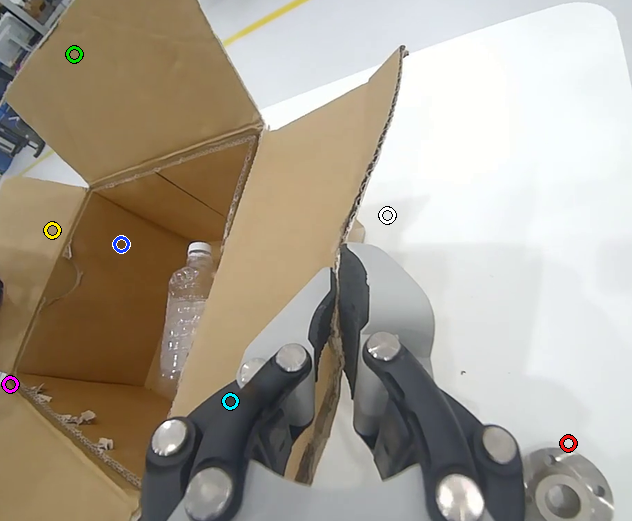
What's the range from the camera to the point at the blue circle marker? 0.425 meters
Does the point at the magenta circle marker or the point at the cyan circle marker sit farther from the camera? the point at the magenta circle marker
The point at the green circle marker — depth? 0.258 meters
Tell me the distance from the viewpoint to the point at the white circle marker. 0.340 meters
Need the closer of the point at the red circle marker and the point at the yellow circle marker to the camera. the point at the red circle marker
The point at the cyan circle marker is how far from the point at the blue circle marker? 0.418 meters
